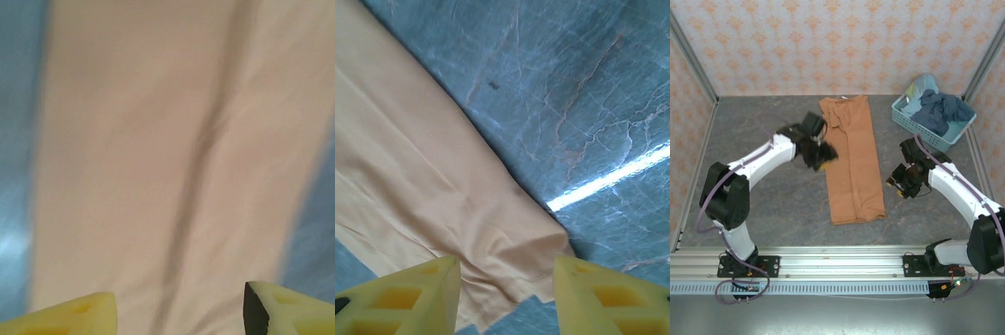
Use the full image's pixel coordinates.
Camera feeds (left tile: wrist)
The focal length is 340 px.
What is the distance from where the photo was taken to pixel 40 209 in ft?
0.591

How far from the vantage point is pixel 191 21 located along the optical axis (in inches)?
7.28

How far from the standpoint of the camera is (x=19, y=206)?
17.5 cm

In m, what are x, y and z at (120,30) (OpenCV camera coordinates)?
(-0.024, -0.069, 0.169)

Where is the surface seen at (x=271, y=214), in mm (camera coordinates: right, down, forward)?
(86, 39, 272)

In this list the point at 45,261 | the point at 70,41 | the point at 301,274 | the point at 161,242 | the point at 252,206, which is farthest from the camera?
the point at 301,274

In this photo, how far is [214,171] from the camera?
0.228 m

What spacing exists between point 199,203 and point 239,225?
48mm

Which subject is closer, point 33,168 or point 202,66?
point 33,168

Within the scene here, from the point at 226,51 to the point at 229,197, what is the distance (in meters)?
0.101

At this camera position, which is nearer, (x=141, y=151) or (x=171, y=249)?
(x=141, y=151)

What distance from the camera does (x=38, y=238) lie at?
0.607 ft

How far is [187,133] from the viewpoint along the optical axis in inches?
8.19

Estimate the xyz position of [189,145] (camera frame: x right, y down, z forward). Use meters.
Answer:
(0.014, -0.014, 0.211)

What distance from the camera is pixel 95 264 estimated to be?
208mm

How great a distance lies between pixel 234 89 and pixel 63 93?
0.348 feet

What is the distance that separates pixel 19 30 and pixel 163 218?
134 millimetres

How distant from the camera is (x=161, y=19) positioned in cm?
17.7

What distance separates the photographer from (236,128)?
0.225 m

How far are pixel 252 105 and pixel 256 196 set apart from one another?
2.84 inches

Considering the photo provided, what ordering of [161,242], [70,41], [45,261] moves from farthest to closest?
[161,242]
[45,261]
[70,41]

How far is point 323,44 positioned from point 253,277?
0.196m

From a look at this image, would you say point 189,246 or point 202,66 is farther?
point 189,246
